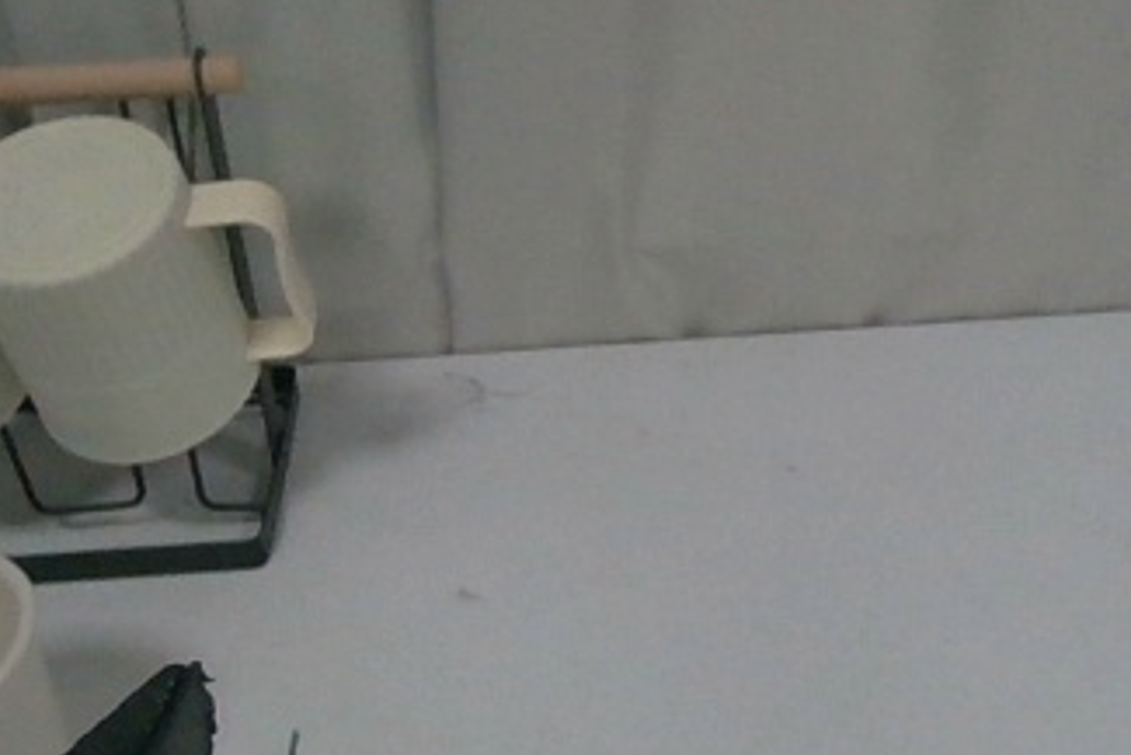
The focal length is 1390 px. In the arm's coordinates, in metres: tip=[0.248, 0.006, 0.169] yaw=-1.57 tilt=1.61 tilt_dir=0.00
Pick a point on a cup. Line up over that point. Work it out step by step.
Cup: pixel (85, 248)
Going straight down, the gripper lands: below the picture
Error right in the picture ≈ -0.169 m
Error up in the picture ≈ 0.310 m
Picture right, in the arm's axes = (cos(yaw), sin(yaw)) = (cos(-1.57), sin(-1.57)) = (0.001, -1.000)
Picture up, in the arm's axes = (-sin(yaw), cos(yaw)) = (1.000, 0.001)
Move = error right × picture right + error up × picture up = -0.169 × (0.001, -1.000) + 0.310 × (1.000, 0.001) = (0.310, 0.169) m
Goal = tip + move = (0.248, 0.006) + (0.310, 0.169) = (0.558, 0.175) m
Length of the move = √(0.310² + 0.169²) = 0.353 m
Lined up before the move (within 0.02 m)? 0.353 ≥ 0.02, so no
